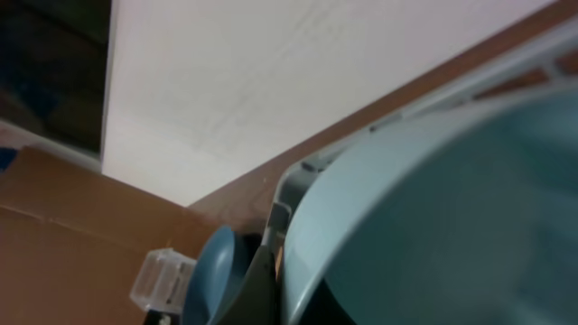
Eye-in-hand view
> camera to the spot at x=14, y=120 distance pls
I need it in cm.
101
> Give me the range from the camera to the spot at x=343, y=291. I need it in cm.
11
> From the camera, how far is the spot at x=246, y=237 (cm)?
56
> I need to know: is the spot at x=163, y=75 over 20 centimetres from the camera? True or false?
true
